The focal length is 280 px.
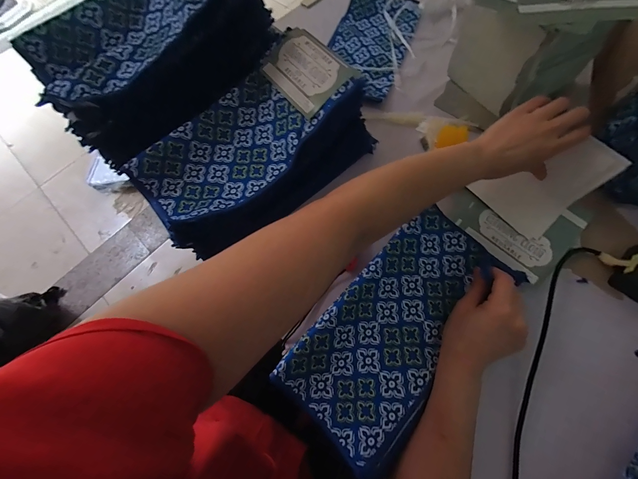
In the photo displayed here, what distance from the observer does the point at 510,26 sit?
0.333m

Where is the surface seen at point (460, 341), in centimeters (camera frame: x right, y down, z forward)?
(15.4, 11.1, 29.8)

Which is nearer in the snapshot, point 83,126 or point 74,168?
point 83,126

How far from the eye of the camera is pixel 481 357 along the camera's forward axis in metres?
0.285

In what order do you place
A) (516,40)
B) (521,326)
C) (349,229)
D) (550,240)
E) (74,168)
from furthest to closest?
(74,168) → (550,240) → (516,40) → (521,326) → (349,229)

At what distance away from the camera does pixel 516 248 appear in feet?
1.231

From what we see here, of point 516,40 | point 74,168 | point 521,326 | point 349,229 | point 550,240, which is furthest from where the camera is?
point 74,168

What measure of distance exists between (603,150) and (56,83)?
2.150 feet

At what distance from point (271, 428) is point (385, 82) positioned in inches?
24.22

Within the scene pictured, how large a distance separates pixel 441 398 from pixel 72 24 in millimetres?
629

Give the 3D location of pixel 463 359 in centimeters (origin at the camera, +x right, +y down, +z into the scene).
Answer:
(15.2, 12.5, 28.8)

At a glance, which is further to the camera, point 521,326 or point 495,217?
point 495,217

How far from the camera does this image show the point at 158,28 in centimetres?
36.1

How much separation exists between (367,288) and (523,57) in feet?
1.128

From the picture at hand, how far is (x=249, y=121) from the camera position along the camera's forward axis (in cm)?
38.4

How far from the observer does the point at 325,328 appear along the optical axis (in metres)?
0.317

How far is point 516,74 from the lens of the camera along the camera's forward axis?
358mm

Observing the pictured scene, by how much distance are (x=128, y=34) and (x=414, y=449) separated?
61.1 centimetres

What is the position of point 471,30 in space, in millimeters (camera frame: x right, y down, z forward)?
(218, -298, 394)

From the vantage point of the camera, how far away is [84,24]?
14.01 inches

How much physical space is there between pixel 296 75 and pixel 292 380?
0.369 meters

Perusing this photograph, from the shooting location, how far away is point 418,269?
358mm

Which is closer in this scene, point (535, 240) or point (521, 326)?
point (521, 326)
